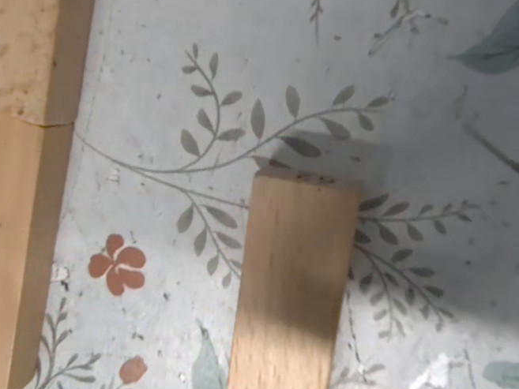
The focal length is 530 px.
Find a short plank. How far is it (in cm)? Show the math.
Pixel: (283, 331)
Opposite edges: (233, 323), (335, 341)
Apparent size = sqrt((335 - 233)^2 + (341 - 323)^2) = 104 px
Real size ≈ 2.5 cm
Distance = focal length * real size / apparent size = 530 * 2.5 / 104 = 12.7 cm
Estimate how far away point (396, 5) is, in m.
0.124
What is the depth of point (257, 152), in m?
0.137
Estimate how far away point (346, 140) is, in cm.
13.2
